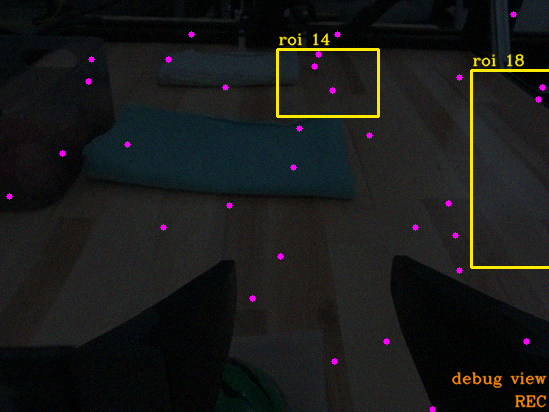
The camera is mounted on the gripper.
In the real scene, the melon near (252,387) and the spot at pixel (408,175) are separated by 28 centimeters, point to point.
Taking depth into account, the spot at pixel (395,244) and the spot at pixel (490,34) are 55 centimeters apart.
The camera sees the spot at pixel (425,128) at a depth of 43 centimeters.
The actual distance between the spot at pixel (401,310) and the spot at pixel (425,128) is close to 38 centimeters.
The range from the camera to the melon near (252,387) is 12 centimeters.
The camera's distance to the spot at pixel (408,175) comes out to 35 centimeters.
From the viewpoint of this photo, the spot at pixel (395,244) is 28 centimeters away.
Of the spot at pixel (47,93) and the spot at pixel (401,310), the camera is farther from the spot at pixel (47,93).
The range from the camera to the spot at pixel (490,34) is 63 centimeters.
